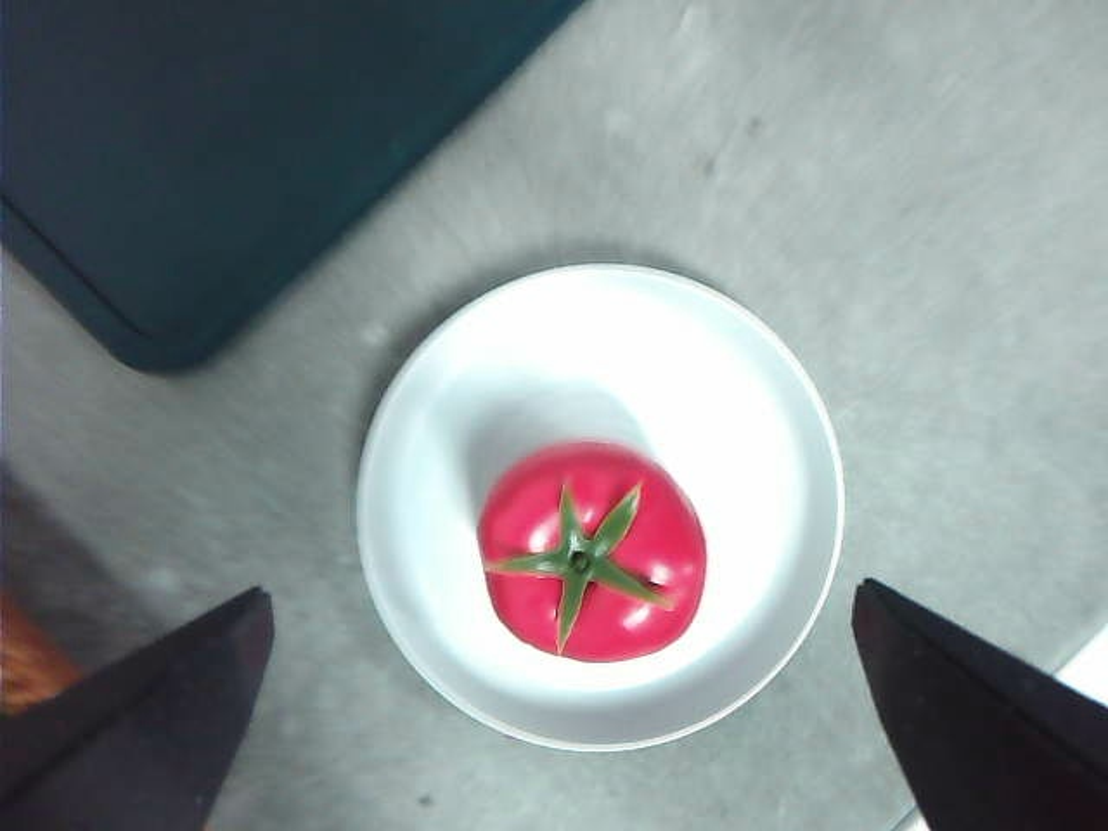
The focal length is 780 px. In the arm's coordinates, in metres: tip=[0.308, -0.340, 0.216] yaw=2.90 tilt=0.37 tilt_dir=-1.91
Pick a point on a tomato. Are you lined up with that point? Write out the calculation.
Tomato: at (591, 537)
Going straight down, the gripper lands at: (557, 512)
Error right in the picture ≈ 0.010 m
Error up in the picture ≈ -0.009 m
Picture right, in the arm's axes = (cos(yaw), sin(yaw)) = (cos(2.90), sin(2.90)) = (-0.971, 0.239)
Picture up, in the arm's axes = (-sin(yaw), cos(yaw)) = (-0.239, -0.971)
Move = error right · picture right + error up · picture up = 0.010 · (-0.971, 0.239) + (-0.009) · (-0.239, -0.971) = (-0.008, 0.011) m
Target = tip + move = (0.308, -0.340) + (-0.008, 0.011) = (0.300, -0.329) m
Length of the move = √((-0.008)² + 0.011²) = 0.014 m
Lined up (within 0.02 m)? 0.014 < 0.02, so yes
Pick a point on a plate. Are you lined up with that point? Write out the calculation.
Plate: at (632, 355)
Going straight down, the gripper lands at: (557, 512)
Error right in the picture ≈ 0.031 m
Error up in the picture ≈ 0.054 m
Picture right, in the arm's axes = (cos(yaw), sin(yaw)) = (cos(2.90), sin(2.90)) = (-0.971, 0.239)
Picture up, in the arm's axes = (-sin(yaw), cos(yaw)) = (-0.239, -0.971)
Move = error right · picture right + error up · picture up = 0.031 · (-0.971, 0.239) + 0.054 · (-0.239, -0.971) = (-0.043, -0.045) m
Target = tip + move = (0.308, -0.340) + (-0.043, -0.045) = (0.265, -0.385) m
Length of the move = √((-0.043)² + (-0.045)²) = 0.062 m
Lined up (within 0.02 m)? 0.062 ≥ 0.02, so no
